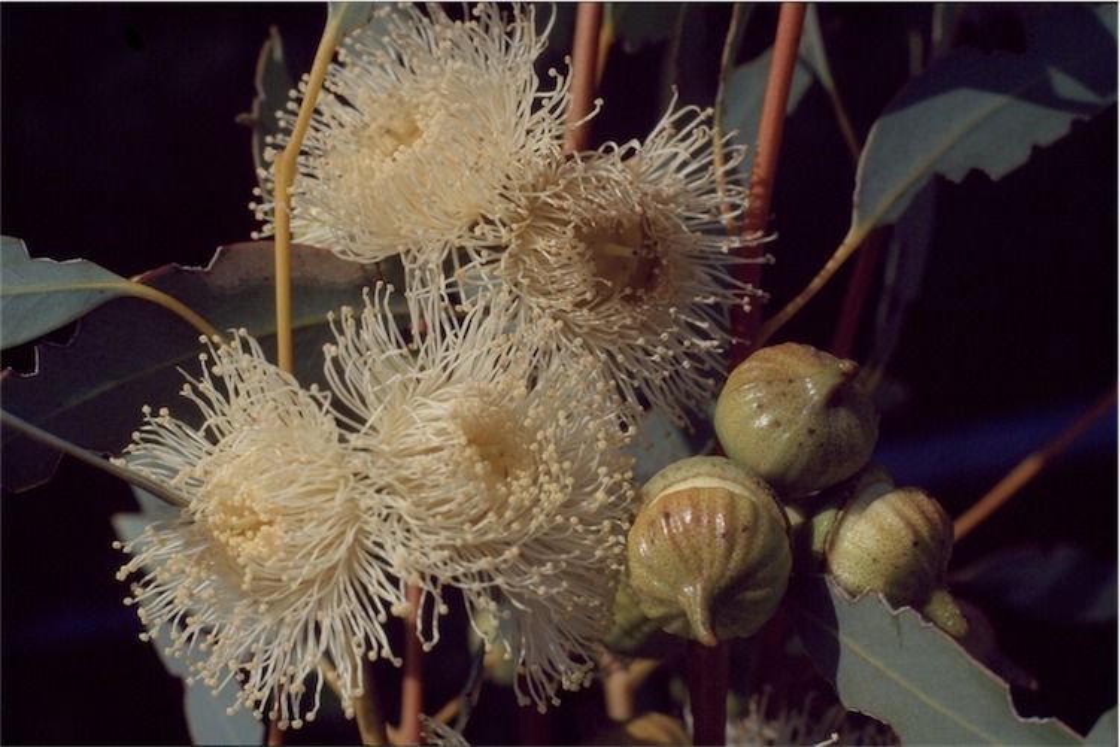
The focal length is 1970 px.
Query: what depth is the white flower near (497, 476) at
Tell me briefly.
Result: Maybe 0.203 metres.
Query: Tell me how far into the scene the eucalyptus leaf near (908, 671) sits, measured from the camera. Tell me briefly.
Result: 0.198 metres.
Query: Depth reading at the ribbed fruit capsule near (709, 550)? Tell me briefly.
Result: I'd say 0.191 metres.
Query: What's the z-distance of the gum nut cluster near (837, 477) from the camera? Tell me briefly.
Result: Maybe 0.201 metres.
